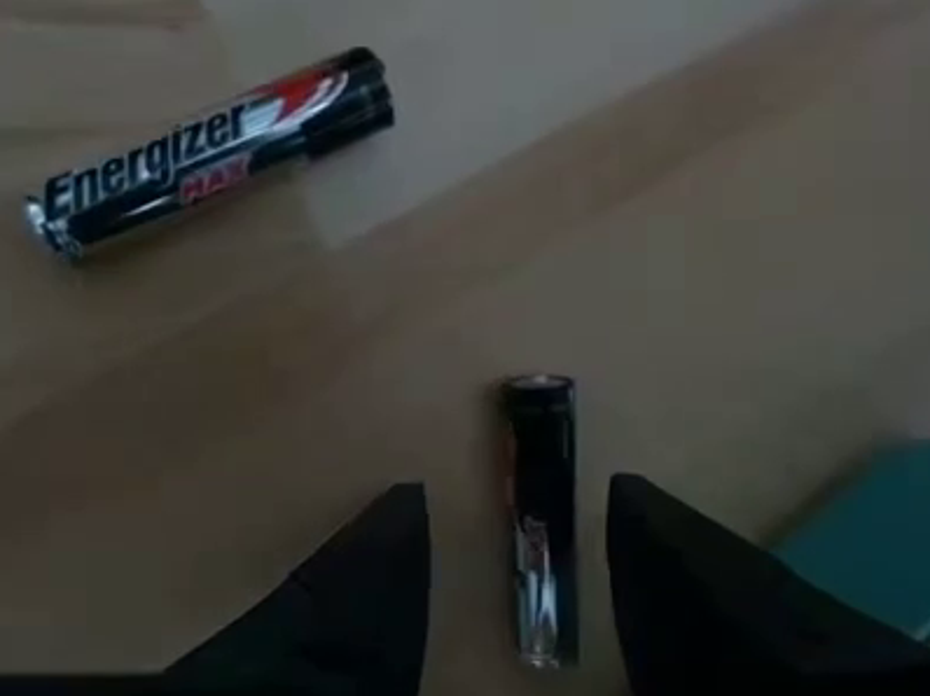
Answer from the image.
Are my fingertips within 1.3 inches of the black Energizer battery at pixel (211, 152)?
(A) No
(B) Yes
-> (A) No
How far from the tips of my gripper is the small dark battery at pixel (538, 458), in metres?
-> 0.009 metres
